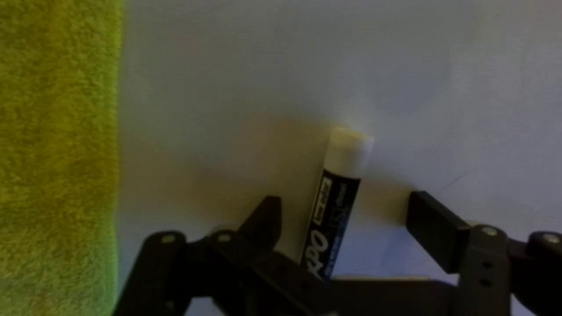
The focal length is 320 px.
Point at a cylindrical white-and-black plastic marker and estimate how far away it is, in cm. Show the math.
Pixel: (350, 148)
Edges: (315, 198), (351, 209)
Apparent size = √((351 - 315)² + (209 - 198)²) = 38 px
Physical size ≈ 1.7 cm
Distance from the camera = focal length · physical size / apparent size = 320 · 1.7 / 38 = 14.3 cm
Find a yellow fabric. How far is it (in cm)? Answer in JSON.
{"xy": [59, 33], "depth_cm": 12.6}
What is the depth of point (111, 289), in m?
0.161
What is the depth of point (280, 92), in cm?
14.2
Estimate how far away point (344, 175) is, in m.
0.140
